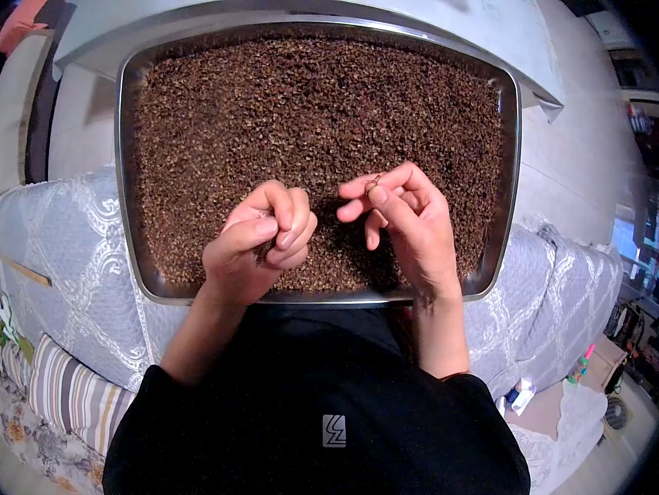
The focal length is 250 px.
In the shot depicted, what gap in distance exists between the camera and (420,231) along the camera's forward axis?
0.675 ft

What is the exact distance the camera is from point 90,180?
1.132ft

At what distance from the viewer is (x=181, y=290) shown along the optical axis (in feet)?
1.168

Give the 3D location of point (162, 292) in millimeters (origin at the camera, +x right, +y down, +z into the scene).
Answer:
(-256, 68, 325)

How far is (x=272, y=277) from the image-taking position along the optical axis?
0.854 feet

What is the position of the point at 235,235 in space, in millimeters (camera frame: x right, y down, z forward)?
(-71, -10, 183)

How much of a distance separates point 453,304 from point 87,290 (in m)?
0.691

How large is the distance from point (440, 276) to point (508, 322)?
0.502 metres

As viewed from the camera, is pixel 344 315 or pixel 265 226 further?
pixel 344 315

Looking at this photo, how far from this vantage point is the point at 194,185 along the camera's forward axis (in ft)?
0.915

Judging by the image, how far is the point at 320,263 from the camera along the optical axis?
350mm

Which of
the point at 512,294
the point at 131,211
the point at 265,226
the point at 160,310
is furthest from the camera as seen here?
the point at 512,294

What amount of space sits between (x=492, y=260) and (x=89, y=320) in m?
0.873

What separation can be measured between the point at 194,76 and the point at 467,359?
0.559 meters

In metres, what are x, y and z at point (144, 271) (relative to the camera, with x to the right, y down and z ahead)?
(-0.281, 0.036, 0.311)

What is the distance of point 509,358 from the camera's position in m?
0.579

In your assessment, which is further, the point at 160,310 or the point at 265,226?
the point at 160,310

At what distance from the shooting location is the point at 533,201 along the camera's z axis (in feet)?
2.883

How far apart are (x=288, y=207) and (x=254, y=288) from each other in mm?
102

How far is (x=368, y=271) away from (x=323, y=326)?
0.340ft

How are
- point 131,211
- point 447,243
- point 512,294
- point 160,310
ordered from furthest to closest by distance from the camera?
point 512,294 → point 160,310 → point 131,211 → point 447,243

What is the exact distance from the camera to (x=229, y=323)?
26.1cm

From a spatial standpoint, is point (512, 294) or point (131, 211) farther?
point (512, 294)
